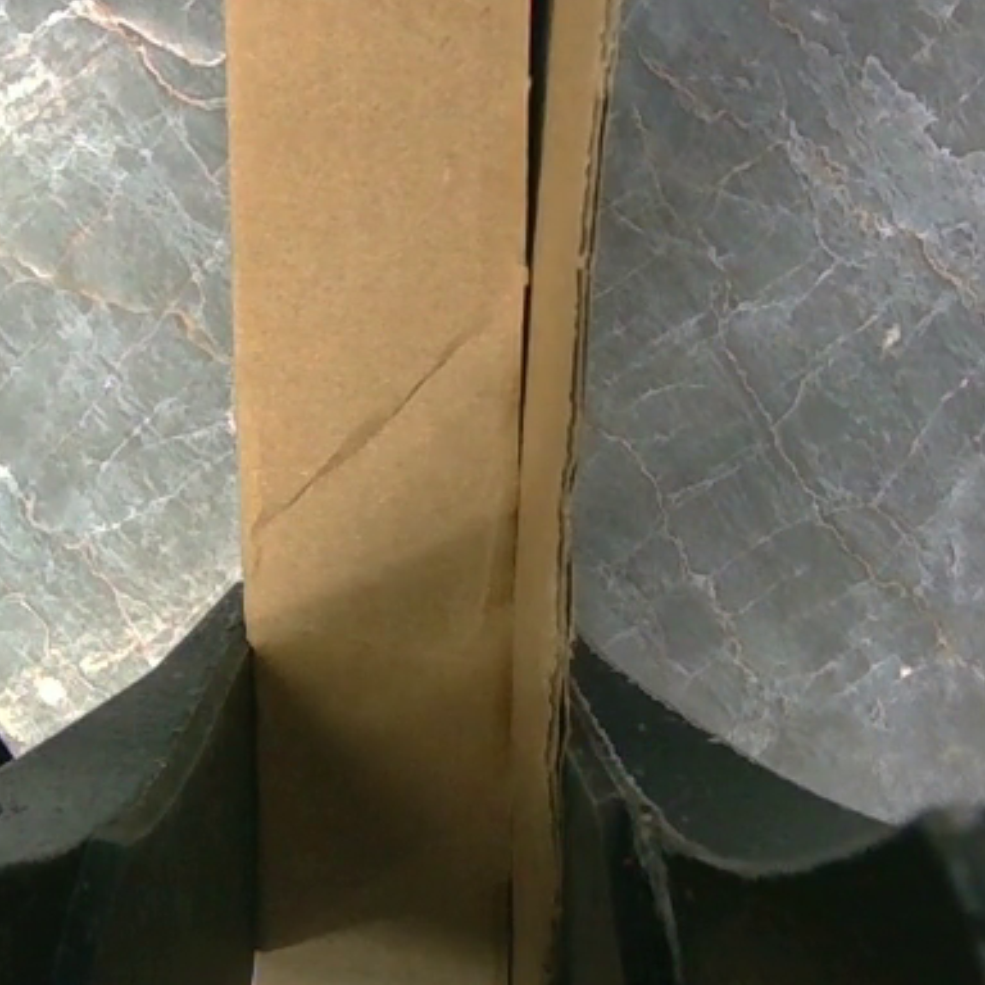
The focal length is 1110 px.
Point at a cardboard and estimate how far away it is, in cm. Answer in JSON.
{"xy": [401, 398], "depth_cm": 11.1}
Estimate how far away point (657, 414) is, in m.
0.250
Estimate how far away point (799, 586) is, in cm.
25.9
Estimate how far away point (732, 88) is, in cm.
23.6
